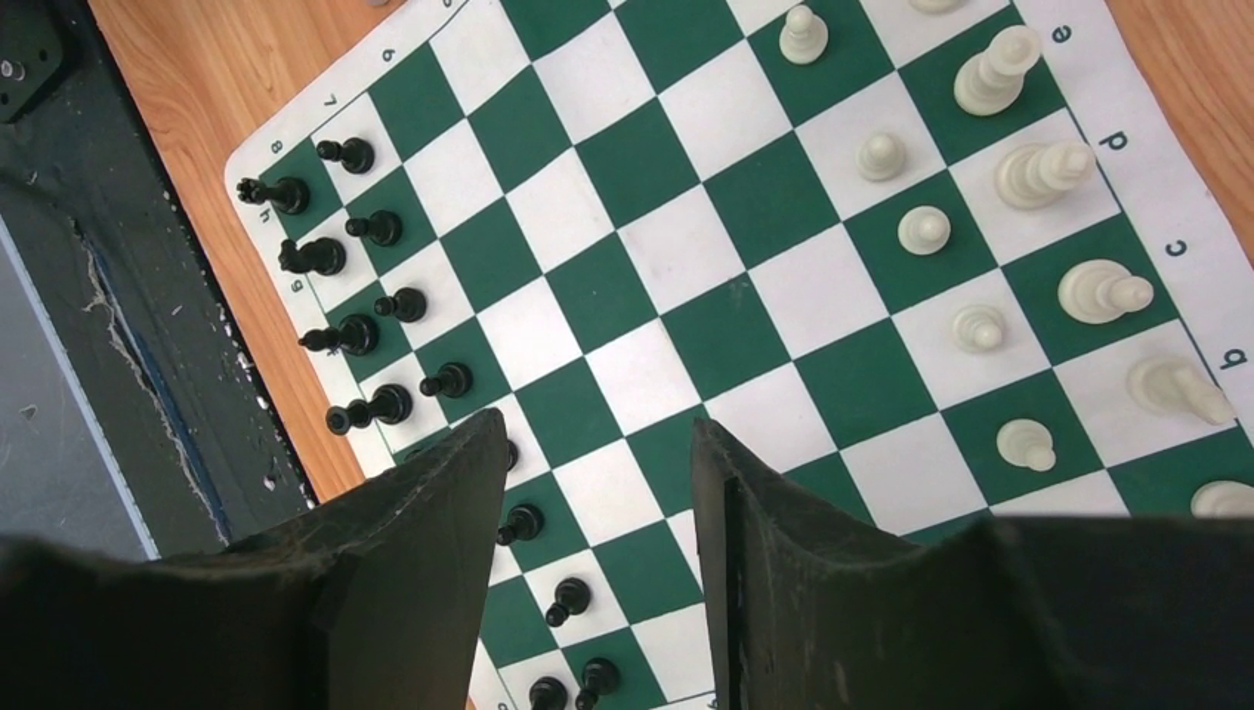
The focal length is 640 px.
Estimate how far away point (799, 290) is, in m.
0.23
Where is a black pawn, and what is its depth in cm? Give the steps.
Location: (351, 154)
Edge pixels: (323, 140), (371, 163)
Size in the image = sqrt((371 - 323)^2 + (163 - 140)^2) = 53 px
Physical size: about 2.2 cm
Depth = focal length * physical size / size in the image = 640 * 2.2 / 53 = 26.6 cm
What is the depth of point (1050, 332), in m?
0.20
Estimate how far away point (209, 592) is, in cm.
4.4
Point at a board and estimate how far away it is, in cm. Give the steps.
Location: (655, 259)
Edge pixels: (349, 438), (1160, 113)
Size in the image = sqrt((1160 - 349)^2 + (438 - 113)^2) = 874 px
Physical size: about 33.4 cm
Depth = focal length * physical size / size in the image = 640 * 33.4 / 874 = 24.5 cm
